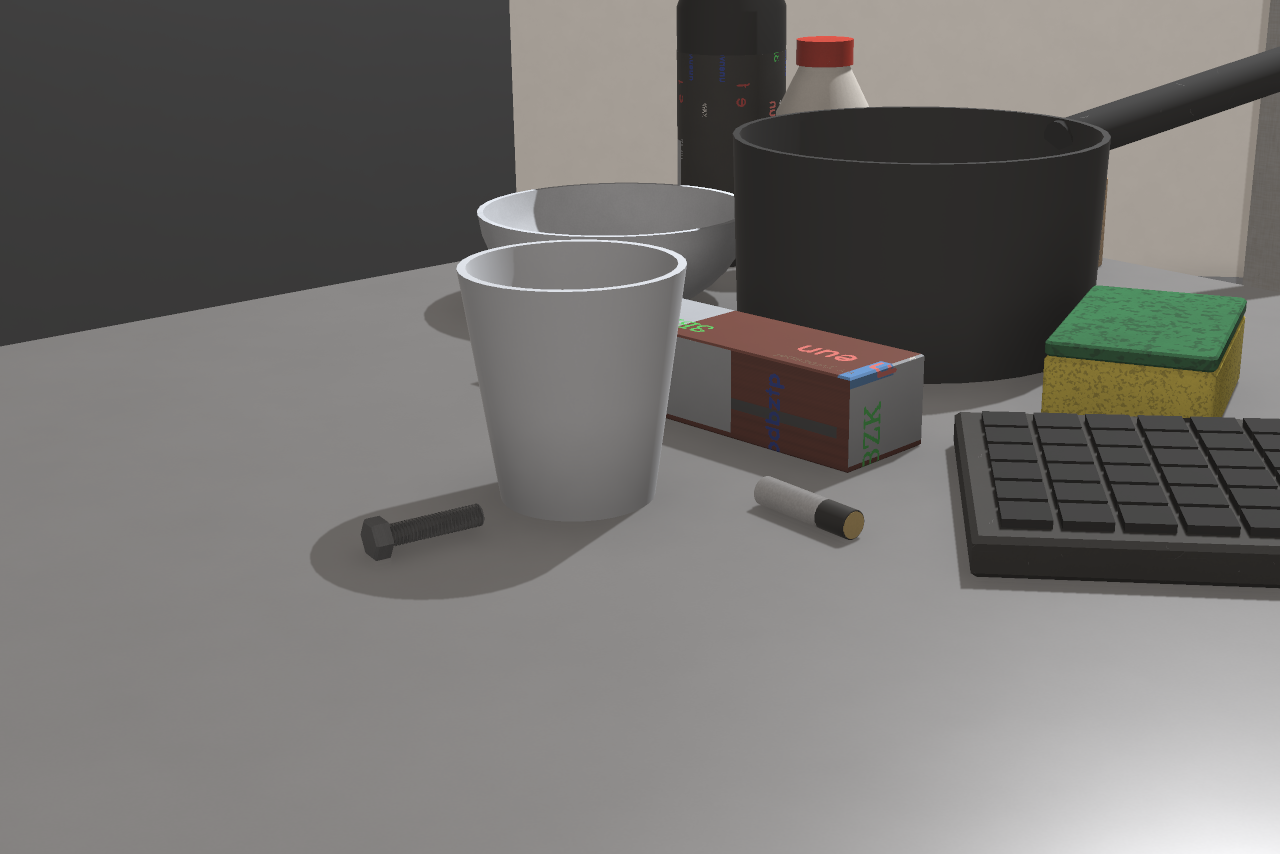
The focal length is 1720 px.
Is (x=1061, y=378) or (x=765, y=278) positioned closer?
(x=1061, y=378)

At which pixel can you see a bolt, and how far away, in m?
[416,529], 0.569 m

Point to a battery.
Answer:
(809, 507)

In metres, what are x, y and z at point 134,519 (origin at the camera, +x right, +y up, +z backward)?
(-0.177, -0.032, -0.602)

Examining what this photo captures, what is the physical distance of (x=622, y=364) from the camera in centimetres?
57.3

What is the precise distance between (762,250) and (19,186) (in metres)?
0.61

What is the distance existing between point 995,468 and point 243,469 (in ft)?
0.91

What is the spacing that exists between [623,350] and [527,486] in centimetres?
6.1

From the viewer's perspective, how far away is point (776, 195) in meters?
0.75

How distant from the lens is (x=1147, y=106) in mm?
833

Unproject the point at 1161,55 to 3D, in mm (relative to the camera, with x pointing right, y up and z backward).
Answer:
(1263, 900, -4178)

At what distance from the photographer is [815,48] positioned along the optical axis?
2.924ft

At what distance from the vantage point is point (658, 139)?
446.6 cm

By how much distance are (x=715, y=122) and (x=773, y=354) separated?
308mm

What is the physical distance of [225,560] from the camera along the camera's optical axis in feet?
1.86

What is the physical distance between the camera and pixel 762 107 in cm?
93.1

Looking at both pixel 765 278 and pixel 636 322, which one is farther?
pixel 765 278

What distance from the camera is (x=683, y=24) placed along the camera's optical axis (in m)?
0.93

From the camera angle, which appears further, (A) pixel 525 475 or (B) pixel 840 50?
(B) pixel 840 50
